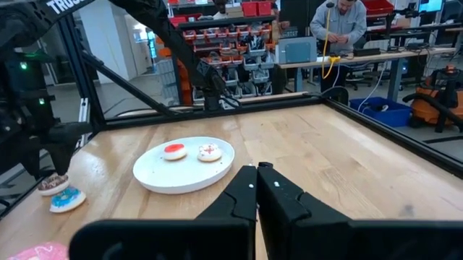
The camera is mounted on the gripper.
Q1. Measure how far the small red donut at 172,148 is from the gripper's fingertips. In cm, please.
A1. 41.1

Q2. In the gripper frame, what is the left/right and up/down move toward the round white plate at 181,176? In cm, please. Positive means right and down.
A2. [-10.7, 17.6]

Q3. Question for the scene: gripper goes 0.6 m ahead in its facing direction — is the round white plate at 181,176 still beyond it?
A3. No.

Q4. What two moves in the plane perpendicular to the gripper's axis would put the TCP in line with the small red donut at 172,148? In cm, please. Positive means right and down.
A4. [-13.9, 15.4]

